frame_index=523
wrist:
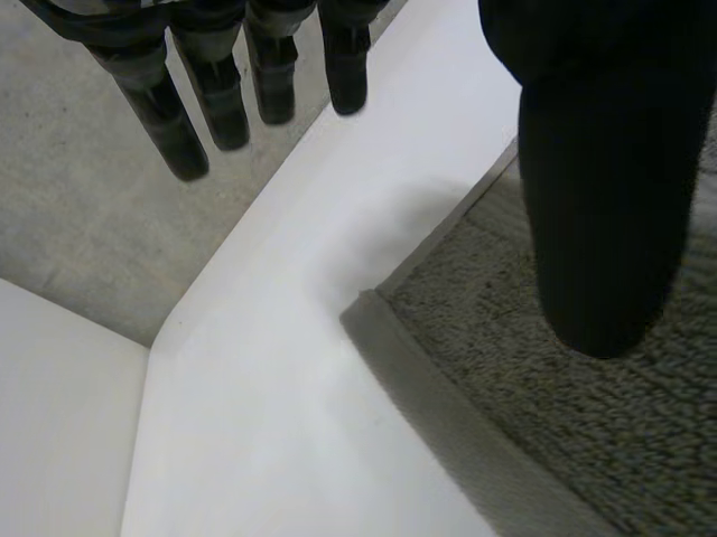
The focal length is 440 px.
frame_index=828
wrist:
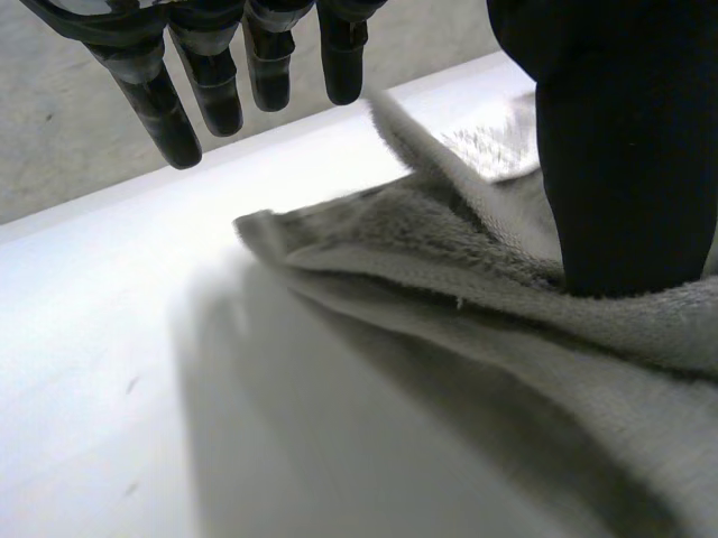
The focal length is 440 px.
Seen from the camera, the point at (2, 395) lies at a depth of 7 inches.
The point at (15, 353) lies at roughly 8 inches from the camera.
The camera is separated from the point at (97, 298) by 9 inches.
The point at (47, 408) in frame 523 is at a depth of 16 inches.
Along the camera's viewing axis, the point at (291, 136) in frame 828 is 21 inches out.
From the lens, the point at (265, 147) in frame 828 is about 20 inches away.
